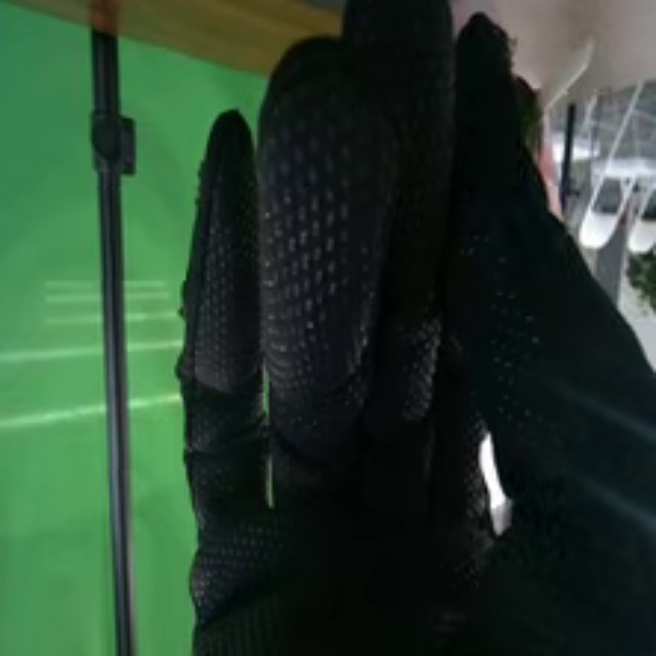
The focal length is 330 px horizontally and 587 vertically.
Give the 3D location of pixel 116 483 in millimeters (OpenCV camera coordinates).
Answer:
(-218, 90, 344)

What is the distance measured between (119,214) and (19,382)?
3.058ft

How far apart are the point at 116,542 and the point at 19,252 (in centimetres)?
89.1

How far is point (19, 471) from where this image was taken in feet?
3.189

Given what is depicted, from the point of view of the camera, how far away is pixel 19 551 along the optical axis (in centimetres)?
98.3

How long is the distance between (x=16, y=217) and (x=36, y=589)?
617 mm

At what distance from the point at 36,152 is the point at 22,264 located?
181 mm

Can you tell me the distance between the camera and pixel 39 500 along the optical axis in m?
0.996

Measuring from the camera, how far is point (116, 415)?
338 millimetres

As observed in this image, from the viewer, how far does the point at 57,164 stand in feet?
3.124

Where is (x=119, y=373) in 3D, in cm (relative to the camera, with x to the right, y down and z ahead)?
(-21.0, 2.6, 33.6)

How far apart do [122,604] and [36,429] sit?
89.2cm

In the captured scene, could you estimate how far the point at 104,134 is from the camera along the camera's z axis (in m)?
0.314

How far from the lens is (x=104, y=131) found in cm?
31.4

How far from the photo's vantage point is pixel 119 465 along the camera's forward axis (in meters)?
0.343

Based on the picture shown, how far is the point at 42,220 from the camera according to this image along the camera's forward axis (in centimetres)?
94.8

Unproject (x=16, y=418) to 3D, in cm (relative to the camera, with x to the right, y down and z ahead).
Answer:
(-89.3, 14.5, 95.8)
